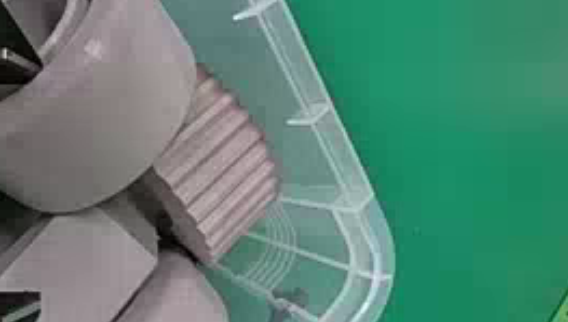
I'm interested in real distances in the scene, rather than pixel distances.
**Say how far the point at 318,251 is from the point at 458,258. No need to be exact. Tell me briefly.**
Looks like 33cm.

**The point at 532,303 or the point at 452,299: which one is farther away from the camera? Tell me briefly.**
That would be the point at 532,303.

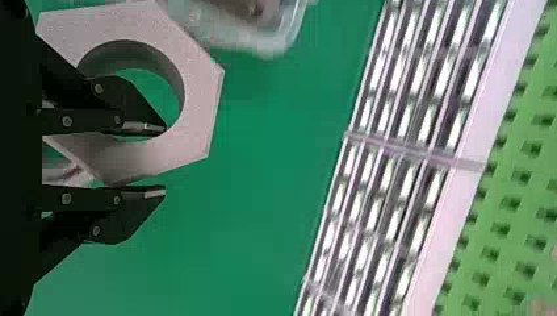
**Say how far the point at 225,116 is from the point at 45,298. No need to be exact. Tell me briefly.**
Looks like 32cm.

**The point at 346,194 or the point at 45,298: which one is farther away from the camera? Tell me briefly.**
That would be the point at 346,194.

